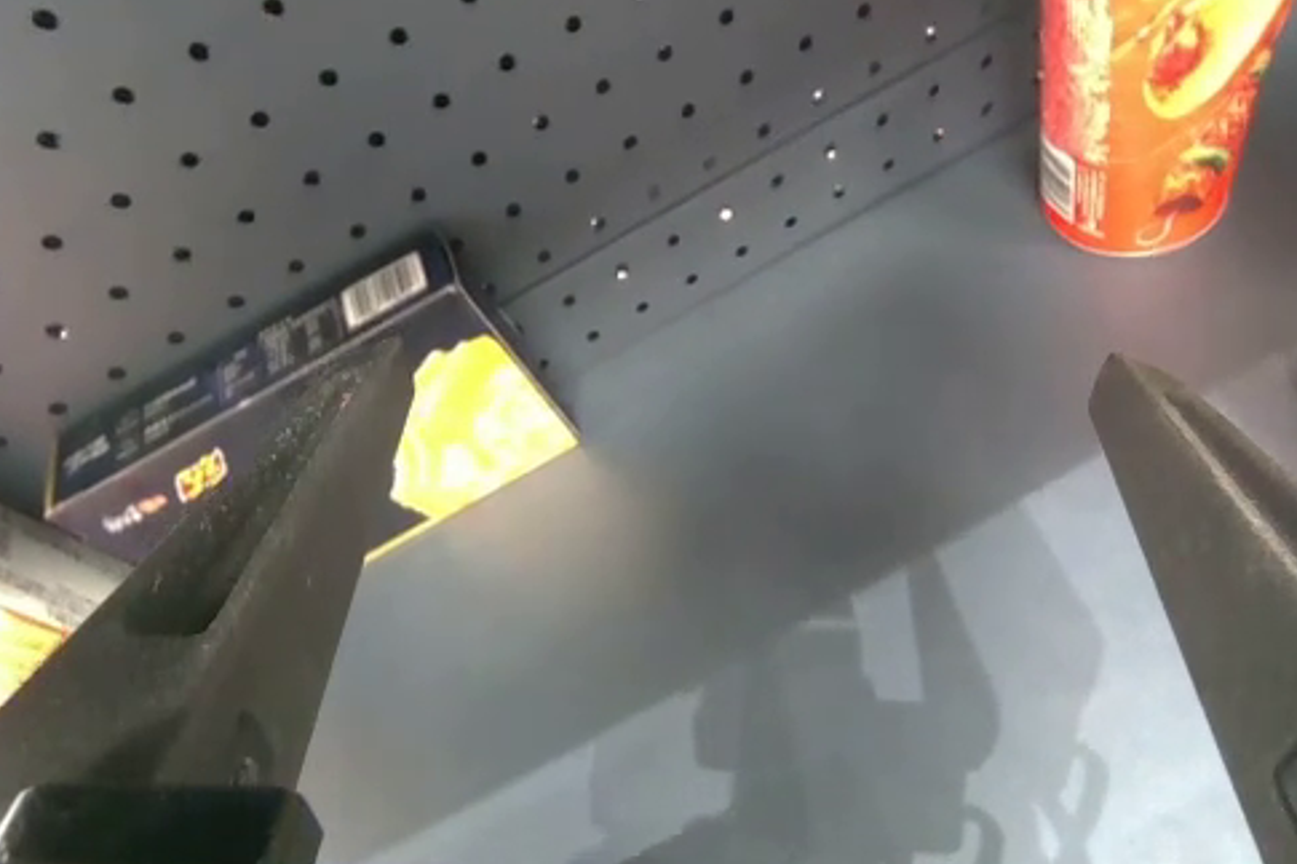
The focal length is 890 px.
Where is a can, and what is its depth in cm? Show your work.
Position in the image: (1167, 6)
Edges: (1042, 94), (1256, 96)
Size in pixels = sqrt((1256 - 1042)^2 + (96 - 94)^2) = 214 px
Real size: about 6.8 cm
Distance from the camera = focal length * real size / size in pixels = 890 * 6.8 / 214 = 28.3 cm
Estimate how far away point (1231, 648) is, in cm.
9.3
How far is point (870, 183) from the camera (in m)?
0.39
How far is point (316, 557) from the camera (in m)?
0.10
